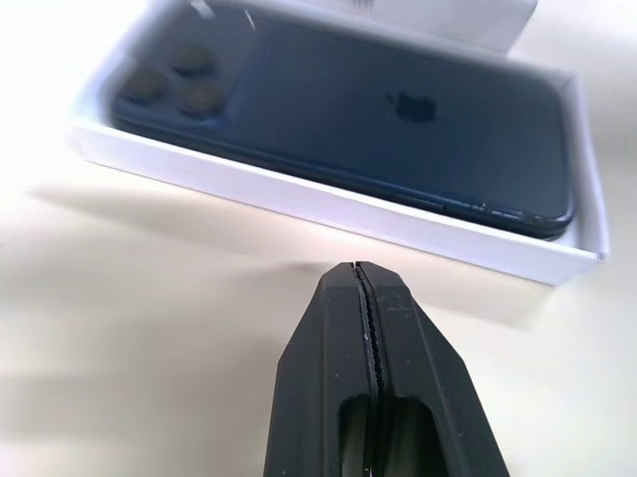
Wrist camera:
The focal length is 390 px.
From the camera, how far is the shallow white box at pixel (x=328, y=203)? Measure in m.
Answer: It's about 0.116 meters away.
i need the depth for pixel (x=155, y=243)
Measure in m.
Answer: The depth is 0.121 meters.
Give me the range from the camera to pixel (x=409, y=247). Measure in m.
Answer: It's 0.121 meters away.
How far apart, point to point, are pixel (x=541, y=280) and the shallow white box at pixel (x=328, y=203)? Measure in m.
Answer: I get 0.073 meters.
